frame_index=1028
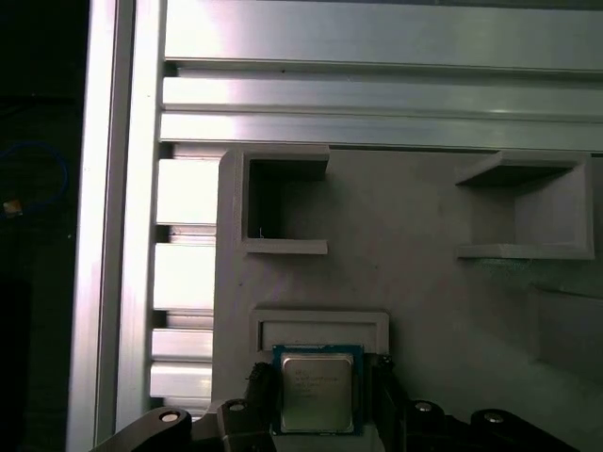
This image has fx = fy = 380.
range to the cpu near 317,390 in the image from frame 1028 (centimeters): 14.8
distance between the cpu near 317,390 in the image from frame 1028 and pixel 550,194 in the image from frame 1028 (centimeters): 11.9
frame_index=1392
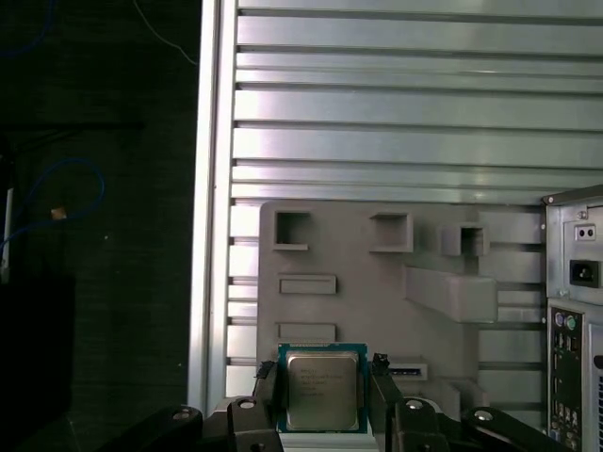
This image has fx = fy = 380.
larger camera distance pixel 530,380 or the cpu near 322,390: pixel 530,380
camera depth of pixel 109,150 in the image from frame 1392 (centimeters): 124.5
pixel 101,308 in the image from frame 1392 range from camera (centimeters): 121.9
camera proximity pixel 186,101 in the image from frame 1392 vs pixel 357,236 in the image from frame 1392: pixel 357,236 in the image from frame 1392
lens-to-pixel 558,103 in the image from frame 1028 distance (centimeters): 18.0
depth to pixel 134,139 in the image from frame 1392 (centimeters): 124.5
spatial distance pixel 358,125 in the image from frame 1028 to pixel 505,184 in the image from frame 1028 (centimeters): 7.1
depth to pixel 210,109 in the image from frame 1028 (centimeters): 18.1
